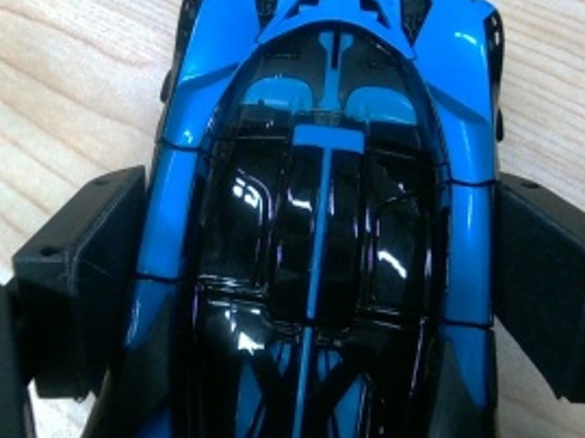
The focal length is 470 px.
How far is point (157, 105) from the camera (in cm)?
11.8
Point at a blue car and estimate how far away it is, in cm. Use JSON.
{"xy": [313, 315], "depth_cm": 6.9}
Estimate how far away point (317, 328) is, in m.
0.069
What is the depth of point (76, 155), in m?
0.114
